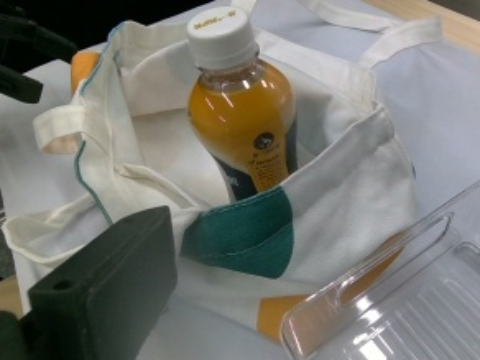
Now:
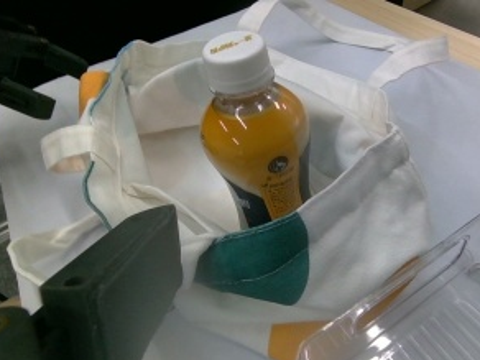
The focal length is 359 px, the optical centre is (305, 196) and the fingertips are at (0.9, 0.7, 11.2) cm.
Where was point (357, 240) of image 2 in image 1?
[341, 216]
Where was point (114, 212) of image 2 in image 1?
[105, 191]
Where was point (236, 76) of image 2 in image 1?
[220, 51]
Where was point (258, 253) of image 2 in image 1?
[243, 227]
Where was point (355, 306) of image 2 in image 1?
[339, 278]
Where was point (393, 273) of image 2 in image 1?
[377, 247]
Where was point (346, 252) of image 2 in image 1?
[330, 227]
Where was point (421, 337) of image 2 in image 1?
[410, 316]
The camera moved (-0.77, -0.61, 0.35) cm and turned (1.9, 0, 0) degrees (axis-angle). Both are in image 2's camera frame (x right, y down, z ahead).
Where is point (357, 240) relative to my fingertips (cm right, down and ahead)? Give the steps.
Same point in image 1: (341, 216)
Lens distortion: small
With the camera's turn undone = (341, 216) rotated by (-1.9, 0, 0) degrees = (341, 228)
Shift in x = 341 - 357 = -16 px
Pixels from centre = 341 - 305 = 36 px
Depth = (focal length * move right - pixels from centre * move ahead) / shift = (359 * (-0.77) - 36 * 0.35) / (-16) = (-276.43 - 12.6) / (-16) = -289.03 / (-16) = 18.1 cm
Right of the camera = (x - centre x) * depth / focal length = (357 - 305) * 18.1 / 359 = 2.6 cm
Down from the camera = (y - centre y) * depth / focal length = (240 - 196) * 18.1 / 359 = 2.2 cm
Offset = (right, down, depth) - fingertips = (2.6, 2.2, 18.1) - (0.9, 0.7, 11.2) = (1.7, 1.5, 6.9) cm
Between the fingers? no
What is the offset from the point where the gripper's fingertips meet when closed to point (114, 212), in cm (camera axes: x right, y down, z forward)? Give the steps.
Same point in image 1: (105, 191)
Lens distortion: small
With the camera's turn undone = (105, 191) rotated by (-1.9, 0, 0) degrees = (105, 203)
Shift in x = 105 - 114 = -9 px, too small to triangulate
Depth ~ 23.0 cm
Right of the camera = (x - centre x) * depth / focal length = (114 - 305) * 23.0 / 359 = -12.2 cm
Down from the camera = (y - centre y) * depth / focal length = (212 - 196) * 23.0 / 359 = 1.0 cm
Offset = (right, down, depth) - fingertips = (-12.2, 1.0, 23.0) - (0.9, 0.7, 11.2) = (-13.1, 0.3, 11.8) cm
Between the fingers? no
